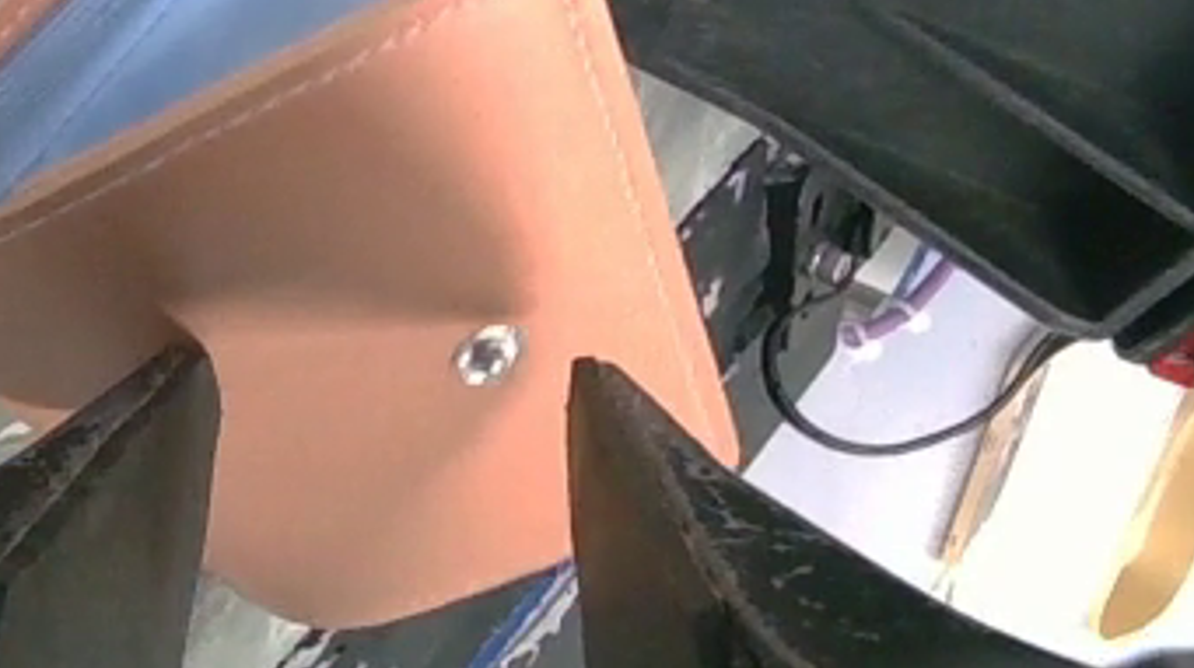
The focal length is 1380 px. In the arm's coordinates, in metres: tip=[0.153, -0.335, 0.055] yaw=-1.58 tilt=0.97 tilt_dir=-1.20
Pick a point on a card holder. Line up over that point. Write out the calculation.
Card holder: at (271, 159)
Going straight down, the gripper lands at: (369, 355)
Offset right in the image ≈ -0.010 m
Offset up in the image ≈ 0.030 m
Image right, in the arm's axes = (cos(yaw), sin(yaw)) = (cos(-1.58), sin(-1.58)) = (-0.009, -1.000)
Image up, in the arm's axes = (-sin(yaw), cos(yaw)) = (1.000, -0.009)
Move = offset right × image right + offset up × image up = -0.010 × (-0.009, -1.000) + 0.030 × (1.000, -0.009) = (0.030, 0.010) m
Target = tip + move = (0.153, -0.335) + (0.030, 0.010) = (0.183, -0.325) m
Distance to move = √(0.030² + 0.010²) = 0.032 m
Already lined up (within 0.02 m)? 0.032 ≥ 0.02, so no
